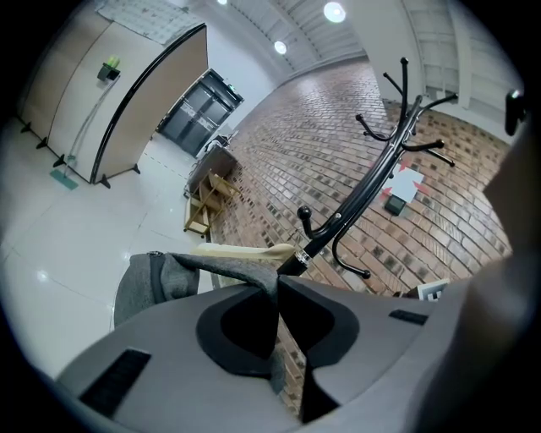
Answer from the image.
<question>Which one is closer up, the surface at 240,221 or the surface at 216,167? Reply in plain English.</question>
<answer>The surface at 240,221 is in front.</answer>
<question>How much further from the camera does the surface at 254,150 appear to be than the surface at 254,195? Reply in plain English.</question>
<answer>Roughly 0.52 meters.</answer>
<question>Camera-wise, the surface at 202,195 or the surface at 370,237, which is closer? Reply in plain English.</question>
<answer>The surface at 370,237, it seems.</answer>
<question>Depth of the surface at 297,177 from the viewer? Reply in plain English.</question>
<answer>Its depth is about 0.97 meters.</answer>
<question>Between the surface at 216,167 and the surface at 240,221, how far is it? Reply in plain English.</question>
<answer>Straight line: 1.04 meters.</answer>
